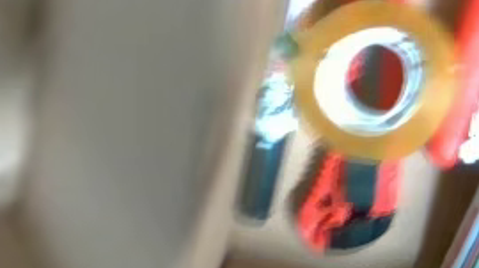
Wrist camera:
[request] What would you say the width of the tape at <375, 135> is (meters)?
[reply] 0.054
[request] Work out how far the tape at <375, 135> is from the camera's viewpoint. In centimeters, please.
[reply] 20.0
